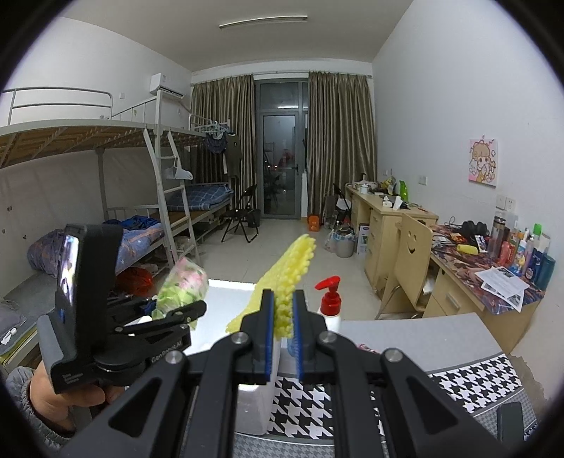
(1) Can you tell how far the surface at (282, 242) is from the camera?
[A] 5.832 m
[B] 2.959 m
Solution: B
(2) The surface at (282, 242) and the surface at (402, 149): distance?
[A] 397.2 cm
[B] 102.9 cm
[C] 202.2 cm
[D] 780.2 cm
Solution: C
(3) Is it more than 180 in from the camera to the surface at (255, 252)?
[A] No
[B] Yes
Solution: A
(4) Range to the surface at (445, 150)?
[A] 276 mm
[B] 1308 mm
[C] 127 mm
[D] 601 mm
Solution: B
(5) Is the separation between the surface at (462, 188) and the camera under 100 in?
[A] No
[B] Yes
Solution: B
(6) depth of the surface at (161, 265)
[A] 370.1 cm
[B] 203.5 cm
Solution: B
